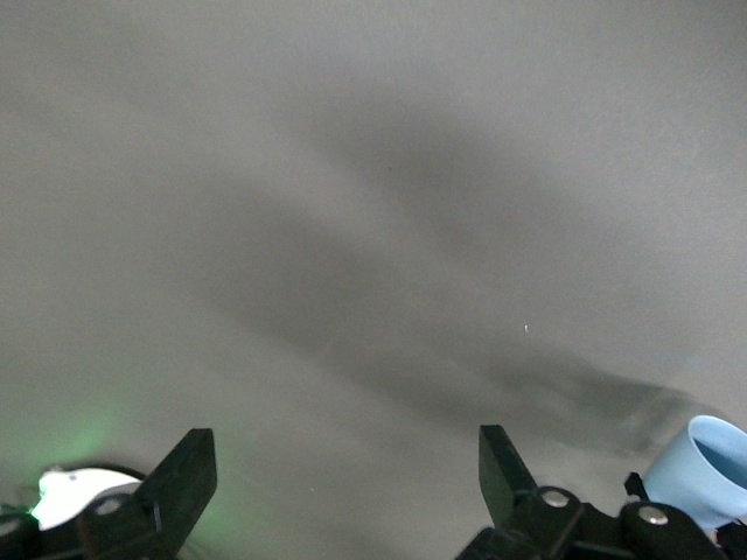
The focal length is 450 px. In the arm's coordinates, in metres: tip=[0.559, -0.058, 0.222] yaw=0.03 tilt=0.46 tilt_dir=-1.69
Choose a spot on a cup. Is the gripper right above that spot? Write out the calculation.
Cup: at (703, 473)
Where the gripper would land: (382, 215)
Offset right in the image: about 0.268 m
Offset up in the image: about -0.196 m
Image right, in the arm's axes = (cos(yaw), sin(yaw)) = (cos(0.03), sin(0.03)) = (1.000, 0.030)
Image up, in the arm's axes = (-sin(yaw), cos(yaw)) = (-0.030, 1.000)
Move = offset right * image right + offset up * image up = 0.268 * (1.000, 0.030) + (-0.196) * (-0.030, 1.000) = (0.274, -0.188) m
New position = tip + move = (0.559, -0.058) + (0.274, -0.188) = (0.833, -0.246) m
Length of the move = sqrt(0.274^2 + (-0.188)^2) = 0.332 m
Lined up (within 0.02 m)? 0.332 >= 0.02, so no
